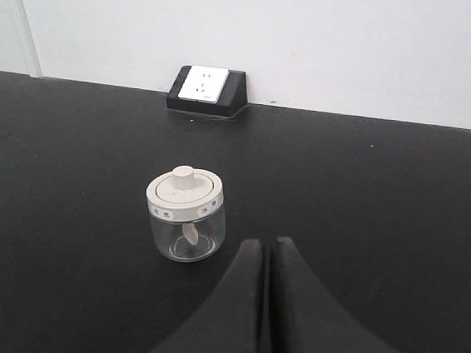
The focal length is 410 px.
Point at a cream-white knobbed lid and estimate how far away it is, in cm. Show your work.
Location: (185, 194)
Endpoints: (146, 193), (222, 193)
Size in the image = 222 - 146 = 76 px
True size: about 7.9 cm
Depth = focal length * true size / size in the image = 410 * 7.9 / 76 = 42.6 cm
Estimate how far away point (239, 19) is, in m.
0.809
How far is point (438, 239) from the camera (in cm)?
48.2
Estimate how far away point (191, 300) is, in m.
0.406
